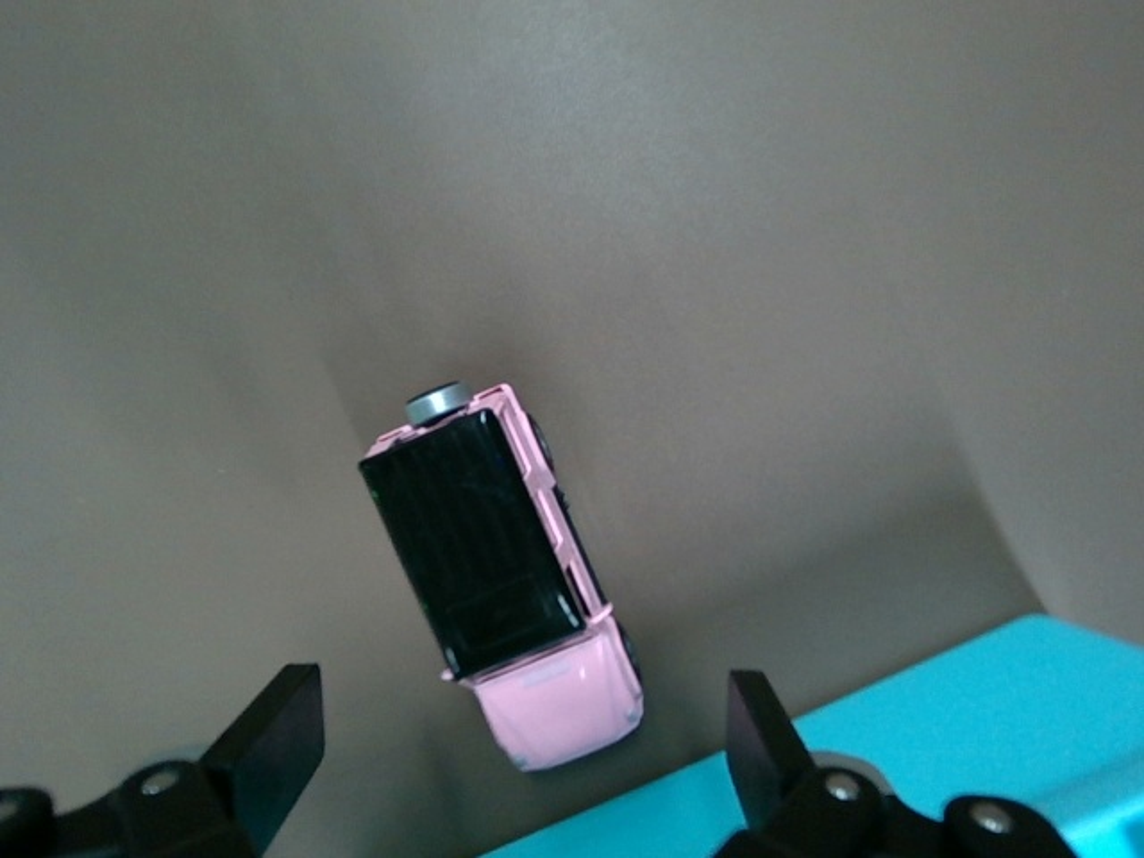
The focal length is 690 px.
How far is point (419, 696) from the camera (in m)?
0.253
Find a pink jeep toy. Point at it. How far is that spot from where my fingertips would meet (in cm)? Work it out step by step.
Where the fingertips would meet: pixel (530, 683), depth ≈ 16.4 cm
Pink jeep toy: pixel (471, 501), depth ≈ 19.7 cm
Ahead = object depth - fingertip depth = 19.7 - 16.4 = 3.3 cm
Right of the fingertips ≈ -1.9 cm
Down from the fingertips ≈ -4.0 cm
Total distance = √(ahead² + right² + down²) = √(3.3² + (-1.9)² + (-4.0)²) = 5.5 cm
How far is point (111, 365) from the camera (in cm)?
24.6
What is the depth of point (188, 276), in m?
0.244
